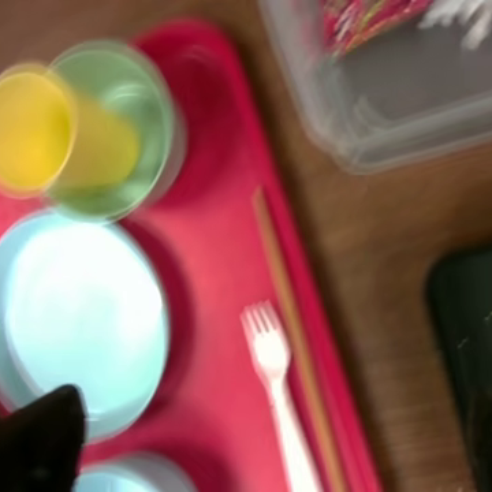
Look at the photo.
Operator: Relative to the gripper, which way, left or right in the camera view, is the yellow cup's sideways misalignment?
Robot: left
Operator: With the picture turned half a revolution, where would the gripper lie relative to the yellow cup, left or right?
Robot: left
